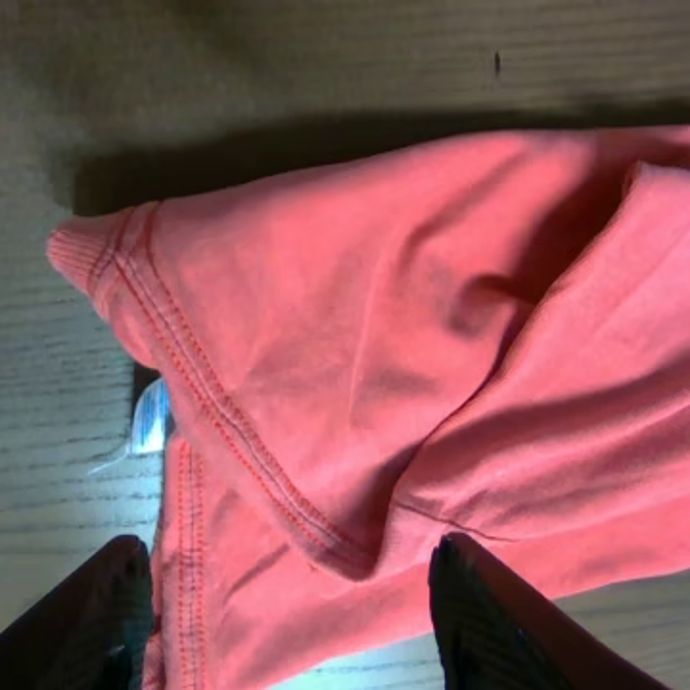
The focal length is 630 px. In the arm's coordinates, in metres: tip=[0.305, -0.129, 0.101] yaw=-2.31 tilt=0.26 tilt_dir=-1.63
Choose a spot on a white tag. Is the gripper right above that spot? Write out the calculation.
White tag: pixel (144, 418)
Going straight down, the gripper lands at: (225, 376)
Gap right in the picture ≈ -0.024 m
Gap up in the picture ≈ -0.021 m
Picture right, in the arm's axes = (cos(yaw), sin(yaw)) = (cos(-2.31), sin(-2.31)) = (-0.674, -0.739)
Picture up, in the arm's axes = (-sin(yaw), cos(yaw)) = (0.739, -0.674)
Move = gap right * picture right + gap up * picture up = -0.024 * (-0.674, -0.739) + (-0.021) * (0.739, -0.674) = (0.001, 0.032) m
New position = tip + move = (0.305, -0.129) + (0.001, 0.032) = (0.306, -0.097) m
Length of the move = sqrt(0.001^2 + 0.032^2) = 0.032 m
Lined up (within 0.02 m)? 0.032 >= 0.02, so no
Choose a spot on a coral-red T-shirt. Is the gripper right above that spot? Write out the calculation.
Coral-red T-shirt: pixel (480, 326)
Going straight down, the gripper lands at: (225, 376)
Gap right in the picture ≈ 0.082 m
Gap up in the picture ≈ 0.010 m
Picture right, in the arm's axes = (cos(yaw), sin(yaw)) = (cos(-2.31), sin(-2.31)) = (-0.674, -0.739)
Picture up, in the arm's axes = (-sin(yaw), cos(yaw)) = (0.739, -0.674)
Move = gap right * picture right + gap up * picture up = 0.082 * (-0.674, -0.739) + 0.010 * (0.739, -0.674) = (-0.048, -0.067) m
New position = tip + move = (0.305, -0.129) + (-0.048, -0.067) = (0.257, -0.196) m
Length of the move = sqrt((-0.048)^2 + (-0.067)^2) = 0.082 m
Lined up (within 0.02 m)? 0.082 >= 0.02, so no
